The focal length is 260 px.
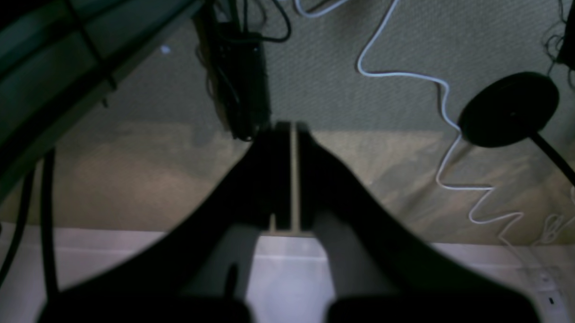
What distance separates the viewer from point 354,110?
0.436m

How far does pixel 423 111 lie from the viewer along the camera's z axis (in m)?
0.436

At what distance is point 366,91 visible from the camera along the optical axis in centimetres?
41.4

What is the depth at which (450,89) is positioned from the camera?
1.355 ft

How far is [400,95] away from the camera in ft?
1.366

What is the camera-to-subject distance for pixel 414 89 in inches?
16.14

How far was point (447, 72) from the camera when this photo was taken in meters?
0.394

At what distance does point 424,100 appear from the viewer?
0.422 m

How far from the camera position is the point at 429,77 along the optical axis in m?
0.398
